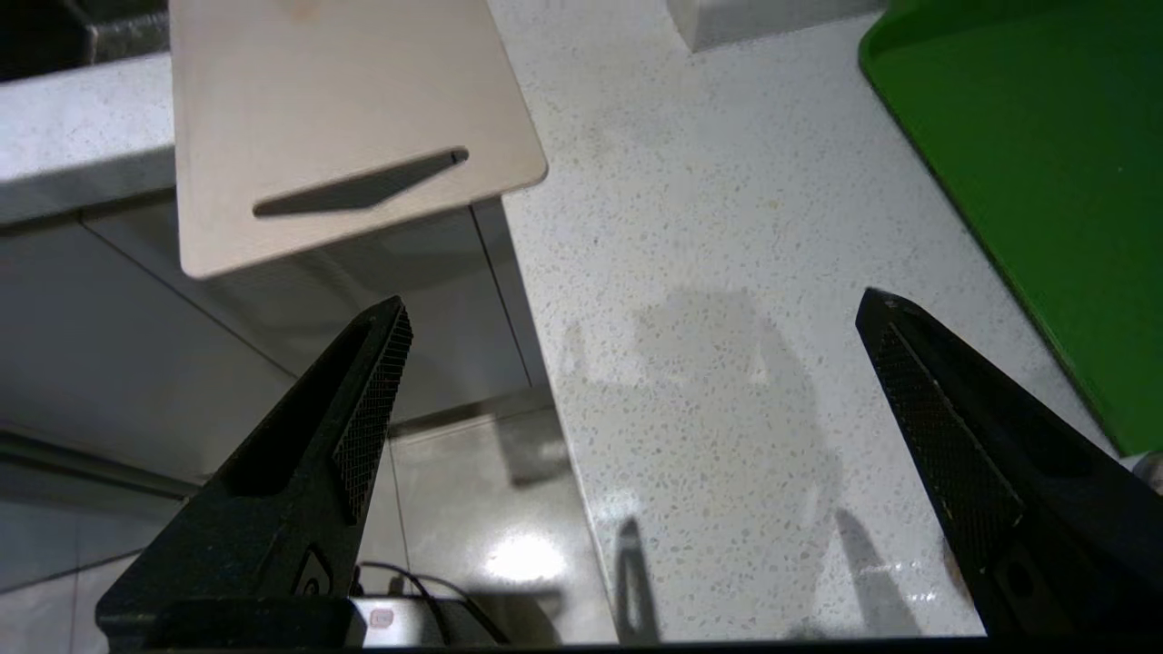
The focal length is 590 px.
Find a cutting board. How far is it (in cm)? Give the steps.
Location: (352, 125)
Edges: (177, 139), (532, 124)
Apparent size = √((532 - 177)² + (139 - 124)²) = 355 px
True size ≈ 25.8 cm
Depth = focal length · true size / apparent size = 590 · 25.8 / 355 = 42.9 cm
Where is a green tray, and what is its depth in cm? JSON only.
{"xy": [1019, 83], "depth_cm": 43.0}
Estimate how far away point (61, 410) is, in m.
0.722
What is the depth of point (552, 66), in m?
0.450
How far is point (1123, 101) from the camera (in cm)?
41.6
